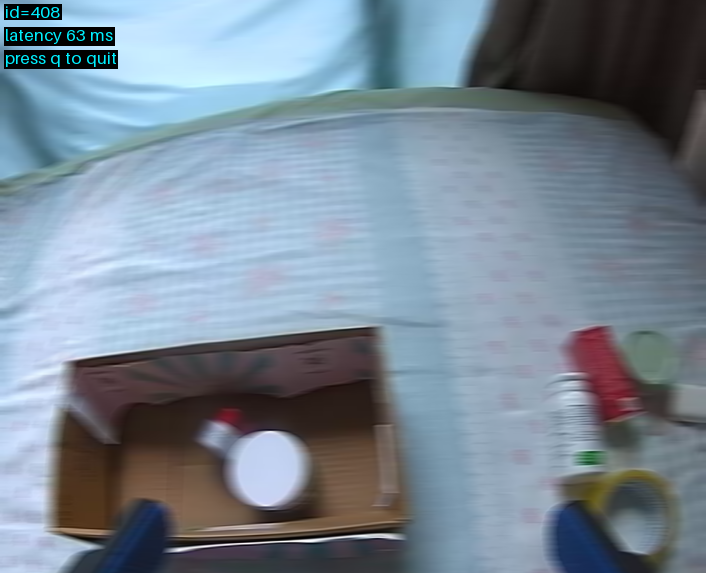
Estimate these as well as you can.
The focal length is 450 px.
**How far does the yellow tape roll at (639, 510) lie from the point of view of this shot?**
13.5 inches

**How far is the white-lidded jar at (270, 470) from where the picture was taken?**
14.0 inches

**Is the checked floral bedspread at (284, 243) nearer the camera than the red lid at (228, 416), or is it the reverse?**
the red lid

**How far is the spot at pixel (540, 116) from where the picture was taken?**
27.5 inches

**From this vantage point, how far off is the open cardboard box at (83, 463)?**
14.2 inches

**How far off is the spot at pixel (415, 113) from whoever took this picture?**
28.1 inches

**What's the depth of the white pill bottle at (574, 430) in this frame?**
14.5 inches

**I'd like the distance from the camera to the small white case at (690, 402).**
15.3 inches

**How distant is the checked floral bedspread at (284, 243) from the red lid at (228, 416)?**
9.8 inches

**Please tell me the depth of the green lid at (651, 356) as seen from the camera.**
15.8 inches

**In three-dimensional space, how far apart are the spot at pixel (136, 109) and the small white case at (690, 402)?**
48.7 inches

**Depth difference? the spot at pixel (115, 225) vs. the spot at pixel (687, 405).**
9.7 inches

